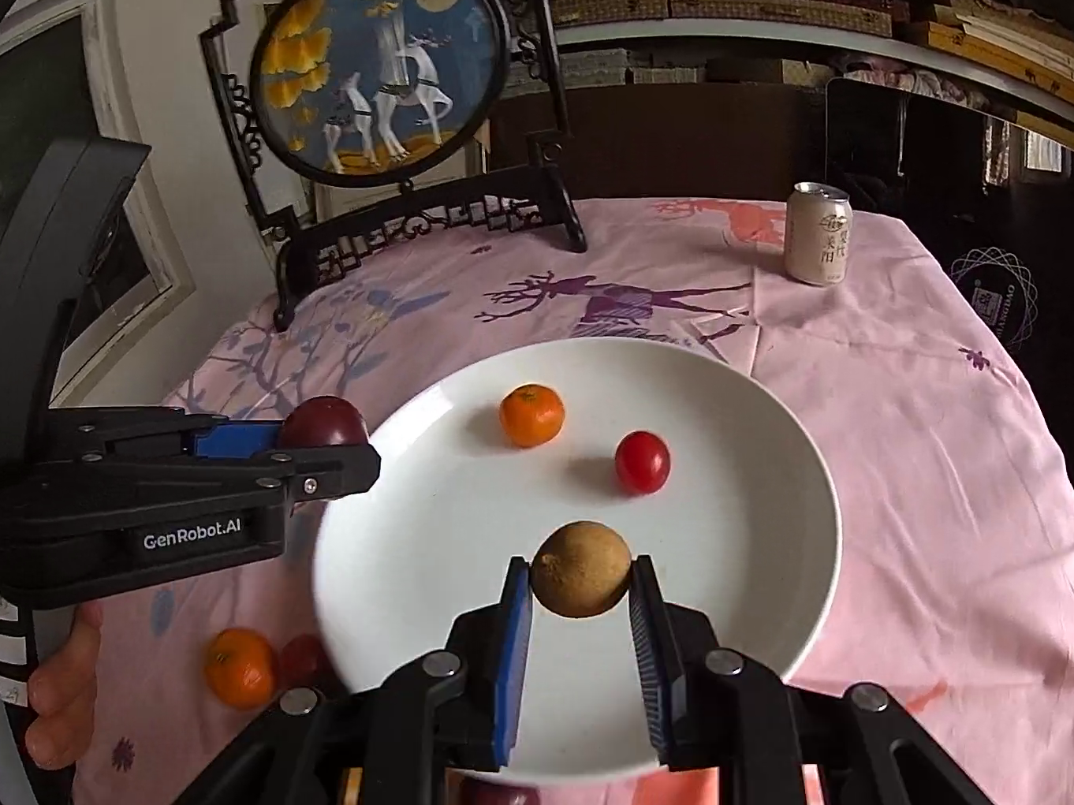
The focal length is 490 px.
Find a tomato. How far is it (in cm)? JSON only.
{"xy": [641, 460], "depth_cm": 24.0}
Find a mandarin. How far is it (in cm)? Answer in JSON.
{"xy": [531, 414], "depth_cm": 27.1}
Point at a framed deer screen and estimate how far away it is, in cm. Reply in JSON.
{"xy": [381, 68], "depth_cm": 38.1}
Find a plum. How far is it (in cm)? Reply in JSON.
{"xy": [323, 422], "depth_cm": 16.2}
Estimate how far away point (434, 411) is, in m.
0.295
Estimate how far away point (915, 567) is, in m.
0.198
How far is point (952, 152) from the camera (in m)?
1.627
